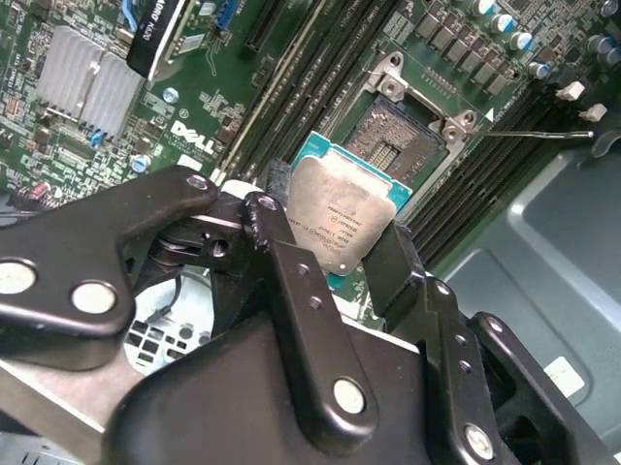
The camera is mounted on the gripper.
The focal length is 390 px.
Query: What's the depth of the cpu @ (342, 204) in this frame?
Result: Close to 14.3 centimeters.
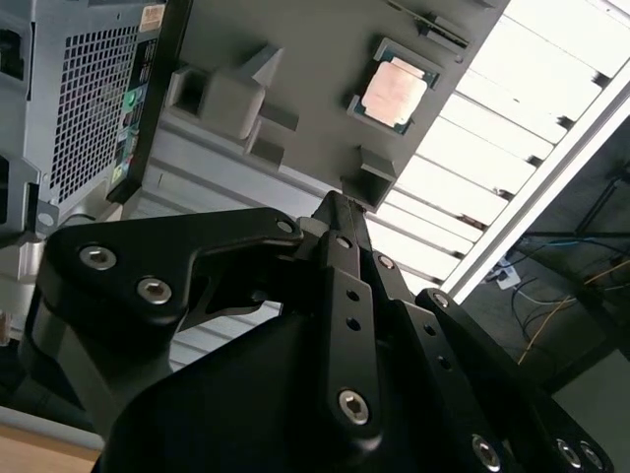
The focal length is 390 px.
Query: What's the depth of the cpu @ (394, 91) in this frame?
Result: Close to 31.1 centimeters.
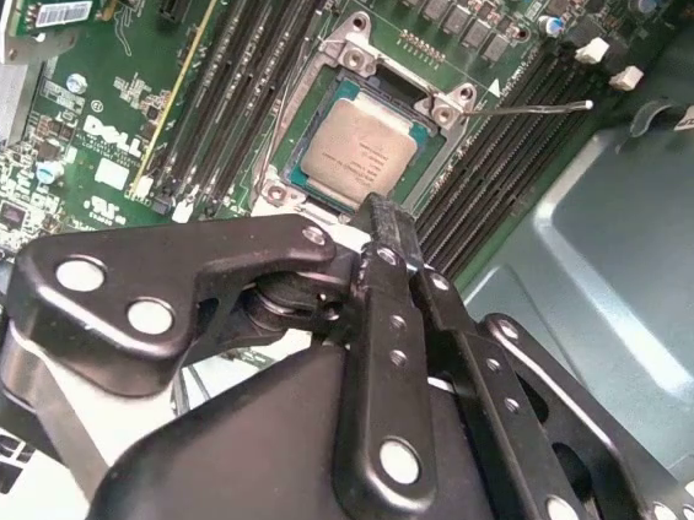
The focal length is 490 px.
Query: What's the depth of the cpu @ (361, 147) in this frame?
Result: Close to 21.9 centimeters.
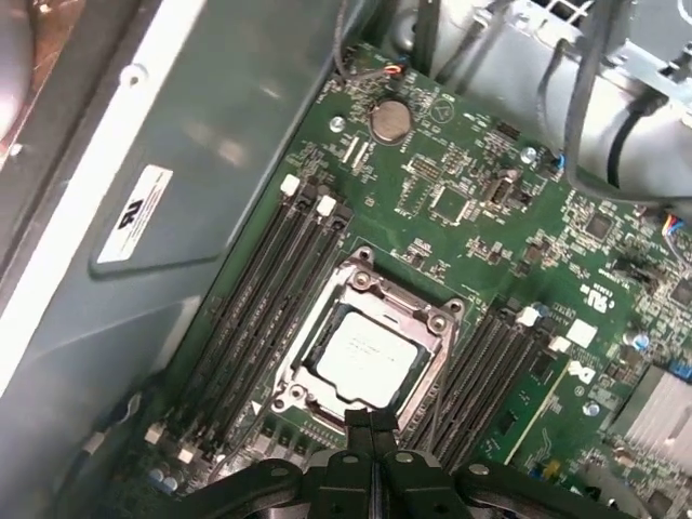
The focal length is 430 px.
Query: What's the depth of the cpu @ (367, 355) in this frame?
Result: Close to 22.5 centimeters.
